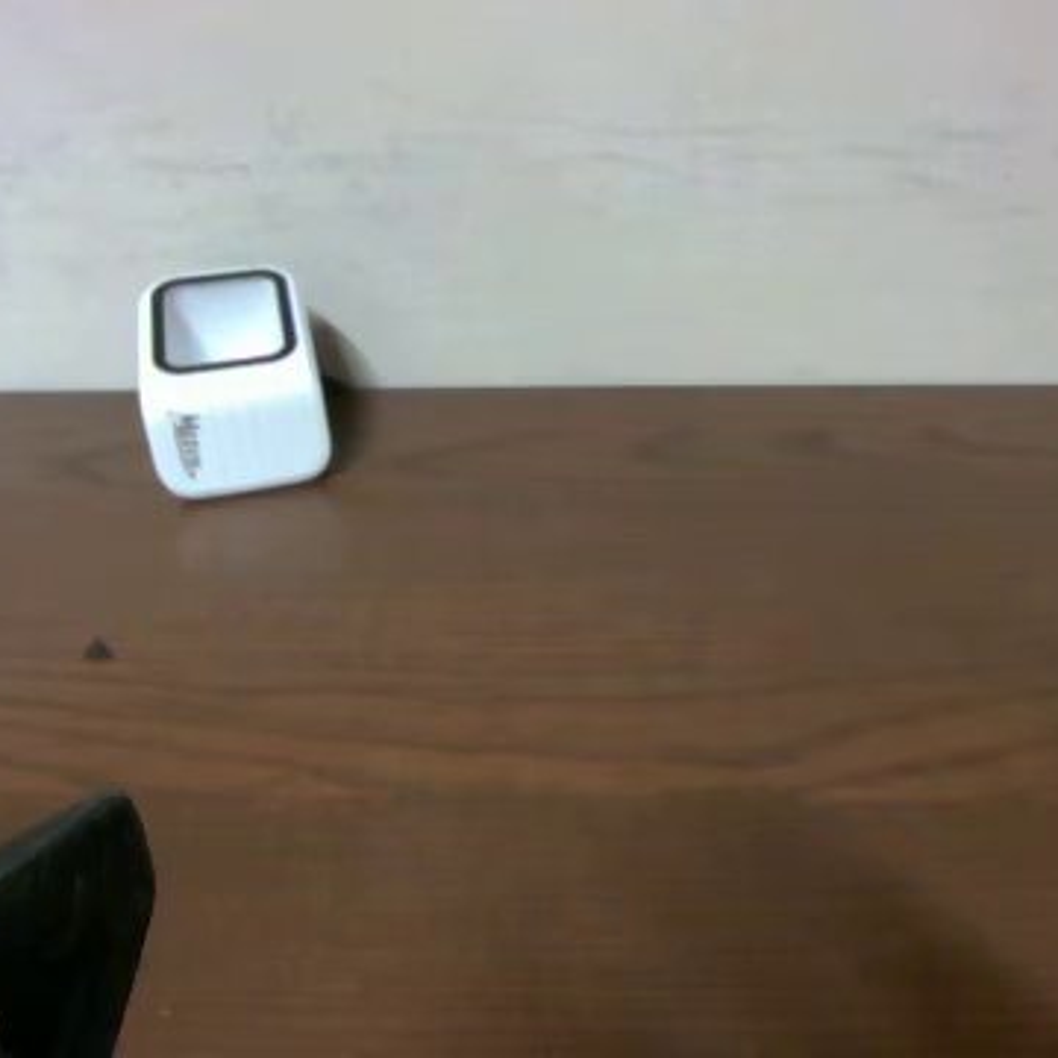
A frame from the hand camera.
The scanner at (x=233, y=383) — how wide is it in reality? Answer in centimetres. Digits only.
8.7
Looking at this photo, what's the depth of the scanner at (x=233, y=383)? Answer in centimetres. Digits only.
47.0
